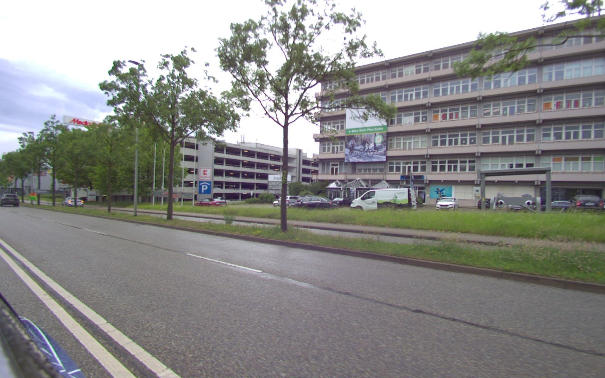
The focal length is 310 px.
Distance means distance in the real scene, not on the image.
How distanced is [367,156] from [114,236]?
5115 cm

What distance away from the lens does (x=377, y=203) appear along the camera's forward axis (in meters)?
23.4

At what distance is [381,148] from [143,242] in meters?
51.7

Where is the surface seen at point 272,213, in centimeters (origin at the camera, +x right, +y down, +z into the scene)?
(-196, 189, 2435)

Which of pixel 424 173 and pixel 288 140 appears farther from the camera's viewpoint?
pixel 424 173

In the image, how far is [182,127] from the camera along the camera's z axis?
19.9 meters

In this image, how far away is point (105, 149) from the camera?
24.2 metres

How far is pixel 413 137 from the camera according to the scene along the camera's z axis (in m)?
55.8

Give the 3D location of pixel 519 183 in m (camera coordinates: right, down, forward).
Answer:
(32.74, -0.66, 46.44)

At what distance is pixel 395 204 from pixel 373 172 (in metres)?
37.9

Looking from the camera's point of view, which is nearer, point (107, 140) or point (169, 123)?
point (169, 123)

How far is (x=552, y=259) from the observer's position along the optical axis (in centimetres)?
646

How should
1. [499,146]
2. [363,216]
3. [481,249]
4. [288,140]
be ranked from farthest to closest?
[499,146]
[363,216]
[288,140]
[481,249]

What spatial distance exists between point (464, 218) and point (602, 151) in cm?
4058

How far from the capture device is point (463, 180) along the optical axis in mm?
49888

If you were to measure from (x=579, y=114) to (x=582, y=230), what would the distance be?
41.6 metres

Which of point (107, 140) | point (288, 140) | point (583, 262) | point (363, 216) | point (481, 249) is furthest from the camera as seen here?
point (107, 140)

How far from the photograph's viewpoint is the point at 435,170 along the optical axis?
62.9 metres

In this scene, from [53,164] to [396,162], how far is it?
2009 inches

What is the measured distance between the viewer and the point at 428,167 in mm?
54003

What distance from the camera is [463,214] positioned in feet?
57.7

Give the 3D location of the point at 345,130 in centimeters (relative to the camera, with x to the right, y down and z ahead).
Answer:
(945, -1095, 6180)

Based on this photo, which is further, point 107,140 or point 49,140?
point 49,140
